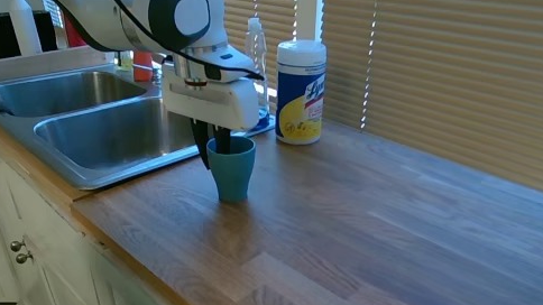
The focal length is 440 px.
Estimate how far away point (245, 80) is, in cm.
65.7
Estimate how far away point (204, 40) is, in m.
0.637
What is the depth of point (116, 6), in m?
0.553
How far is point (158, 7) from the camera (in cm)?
53.3
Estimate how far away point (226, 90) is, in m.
0.649
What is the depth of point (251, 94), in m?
0.660
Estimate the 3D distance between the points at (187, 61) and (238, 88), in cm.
8.6
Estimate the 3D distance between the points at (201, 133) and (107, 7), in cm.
25.2
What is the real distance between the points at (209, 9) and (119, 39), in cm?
12.5
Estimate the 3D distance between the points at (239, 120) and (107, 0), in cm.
23.3
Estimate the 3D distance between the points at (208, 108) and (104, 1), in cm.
20.9
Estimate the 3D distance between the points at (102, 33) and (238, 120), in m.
0.217
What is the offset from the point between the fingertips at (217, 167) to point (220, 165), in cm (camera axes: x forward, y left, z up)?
-2.8, -0.9, 0.1
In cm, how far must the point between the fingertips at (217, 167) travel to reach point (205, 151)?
3.4
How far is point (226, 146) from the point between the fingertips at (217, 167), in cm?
5.9
